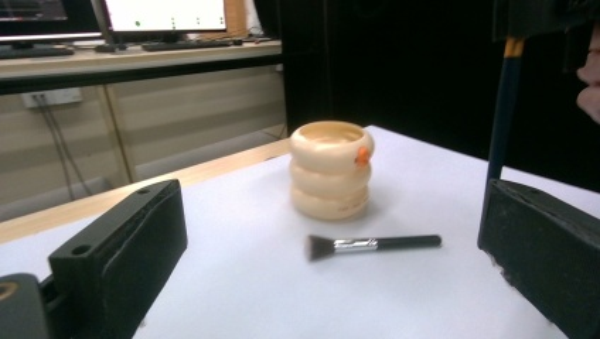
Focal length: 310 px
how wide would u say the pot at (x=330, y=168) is 9.6 centimeters
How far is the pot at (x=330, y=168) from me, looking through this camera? 33.7 centimeters
